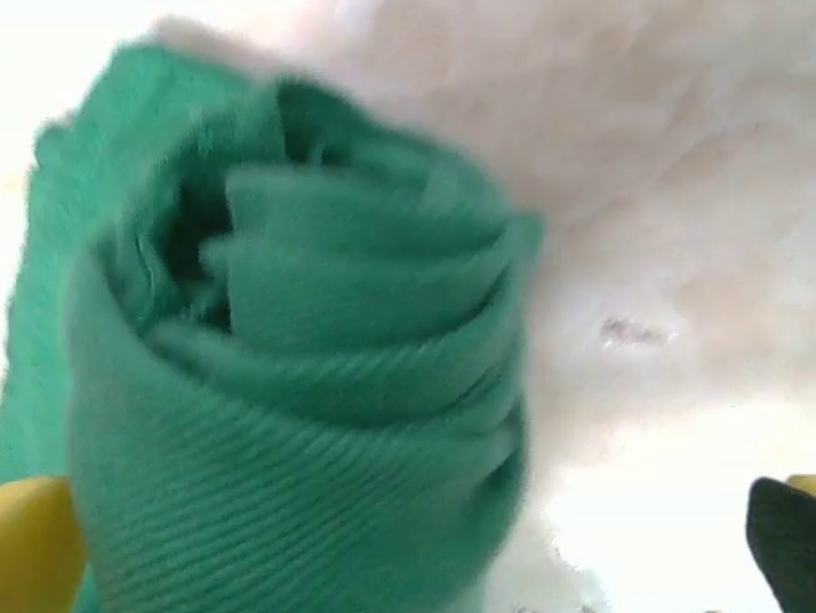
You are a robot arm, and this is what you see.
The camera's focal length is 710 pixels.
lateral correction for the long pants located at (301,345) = Left.
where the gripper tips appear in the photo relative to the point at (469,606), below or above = Above.
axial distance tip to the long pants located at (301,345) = 0.021 m.
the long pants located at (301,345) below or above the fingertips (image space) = Above.
